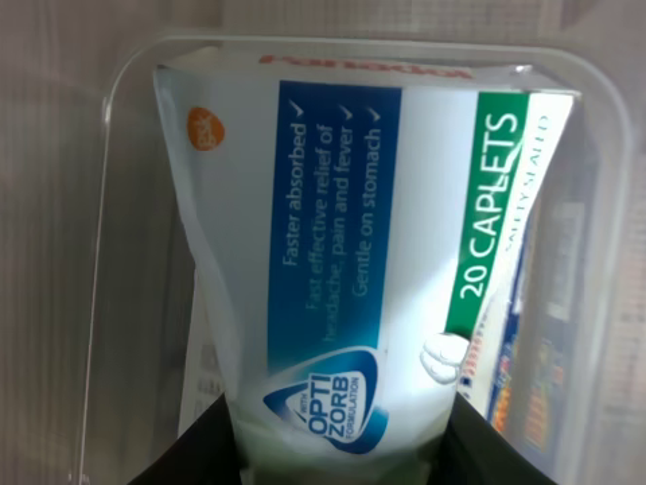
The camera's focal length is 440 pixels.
- Quick one: depth of pixel x=23, y=322?
- 213 mm.
- Which of pixel x=579, y=127 or pixel x=82, y=367 is the shorter distance from the camera?
- Pixel x=579, y=127.
- pixel x=631, y=177 vs pixel x=38, y=194, which is further away
- Pixel x=38, y=194.
- Estimate how far from the lens pixel x=442, y=50 is.
- 155 mm.
- Give the depth of pixel x=575, y=414 relative to the camera.
- 149 mm.
